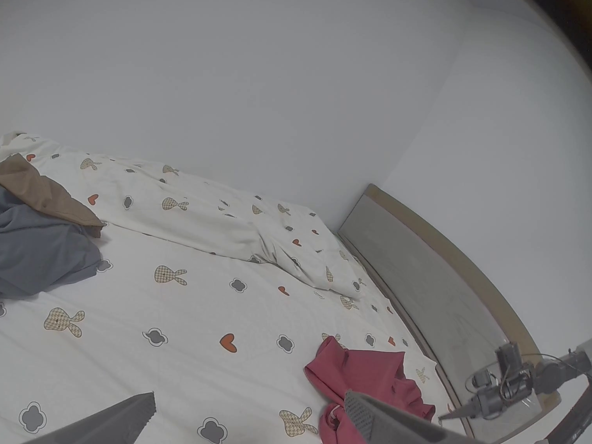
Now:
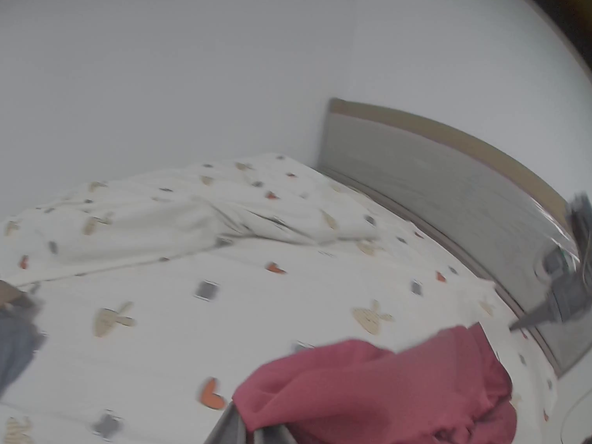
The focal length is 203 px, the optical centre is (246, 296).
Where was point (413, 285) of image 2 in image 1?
[368, 337]
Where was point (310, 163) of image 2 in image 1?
[332, 227]
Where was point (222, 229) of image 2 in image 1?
[258, 251]
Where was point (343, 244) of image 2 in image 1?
[331, 294]
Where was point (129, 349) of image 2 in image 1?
[180, 298]
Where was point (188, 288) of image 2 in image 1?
[226, 279]
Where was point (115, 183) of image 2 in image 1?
[184, 175]
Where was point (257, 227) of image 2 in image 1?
[281, 260]
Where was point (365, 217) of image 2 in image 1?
[354, 282]
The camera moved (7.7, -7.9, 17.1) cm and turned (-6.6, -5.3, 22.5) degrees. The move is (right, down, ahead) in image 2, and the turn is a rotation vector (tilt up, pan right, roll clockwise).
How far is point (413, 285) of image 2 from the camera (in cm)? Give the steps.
In image 1: (368, 337)
Lens distortion: too large to triangulate
Estimated depth ~ 39.5 cm
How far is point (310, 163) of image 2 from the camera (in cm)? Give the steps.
In image 1: (332, 227)
Lens distortion: too large to triangulate
Estimated depth ~ 100.6 cm
